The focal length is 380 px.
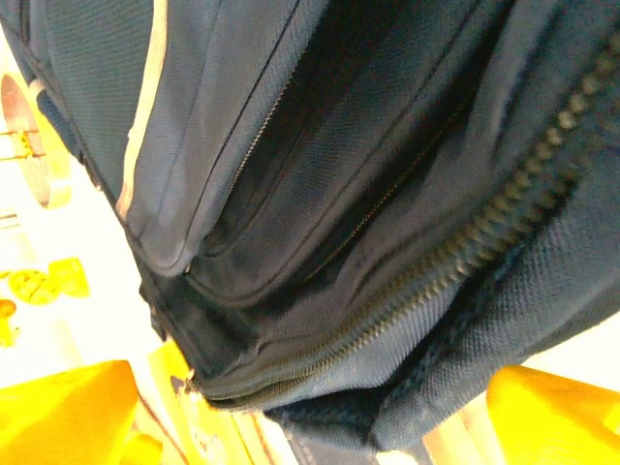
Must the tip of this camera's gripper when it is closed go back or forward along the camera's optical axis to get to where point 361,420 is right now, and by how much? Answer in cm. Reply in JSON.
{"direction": "forward", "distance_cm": 2.9}

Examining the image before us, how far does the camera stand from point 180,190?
0.153m

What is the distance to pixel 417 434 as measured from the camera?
0.109m

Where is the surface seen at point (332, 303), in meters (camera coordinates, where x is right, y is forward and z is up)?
(0.006, 0.108, -0.019)

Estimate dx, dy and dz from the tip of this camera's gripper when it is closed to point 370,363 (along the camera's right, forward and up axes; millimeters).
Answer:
(16, 11, 1)

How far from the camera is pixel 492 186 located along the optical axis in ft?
0.254

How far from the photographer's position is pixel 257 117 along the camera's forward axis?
107 mm

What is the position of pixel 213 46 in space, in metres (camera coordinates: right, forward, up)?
(-0.029, 0.115, 0.058)

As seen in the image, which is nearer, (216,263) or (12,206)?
(216,263)

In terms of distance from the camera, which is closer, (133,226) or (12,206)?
(133,226)

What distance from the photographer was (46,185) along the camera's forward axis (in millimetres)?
443

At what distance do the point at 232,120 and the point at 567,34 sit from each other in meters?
0.083

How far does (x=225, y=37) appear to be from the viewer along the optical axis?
0.359 feet

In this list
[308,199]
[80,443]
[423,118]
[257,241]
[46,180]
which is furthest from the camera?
[46,180]

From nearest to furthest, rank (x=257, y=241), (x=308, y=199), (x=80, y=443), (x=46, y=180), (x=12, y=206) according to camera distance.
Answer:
(x=80, y=443) < (x=308, y=199) < (x=257, y=241) < (x=46, y=180) < (x=12, y=206)

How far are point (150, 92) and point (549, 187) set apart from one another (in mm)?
142

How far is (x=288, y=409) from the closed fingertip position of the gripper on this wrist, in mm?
57

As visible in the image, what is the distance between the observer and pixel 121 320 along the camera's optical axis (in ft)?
1.437

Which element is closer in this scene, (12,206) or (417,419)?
(417,419)

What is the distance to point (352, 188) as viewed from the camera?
0.373ft

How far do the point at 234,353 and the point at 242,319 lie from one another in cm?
1.7

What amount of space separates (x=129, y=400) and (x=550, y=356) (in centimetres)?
13.1

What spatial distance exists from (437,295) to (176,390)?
32.6 centimetres

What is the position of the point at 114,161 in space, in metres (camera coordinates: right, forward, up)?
(-0.097, 0.189, 0.037)

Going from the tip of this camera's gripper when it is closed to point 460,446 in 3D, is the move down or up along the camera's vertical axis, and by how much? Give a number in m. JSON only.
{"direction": "down", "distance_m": 0.054}

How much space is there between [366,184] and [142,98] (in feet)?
0.344

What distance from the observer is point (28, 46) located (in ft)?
0.759
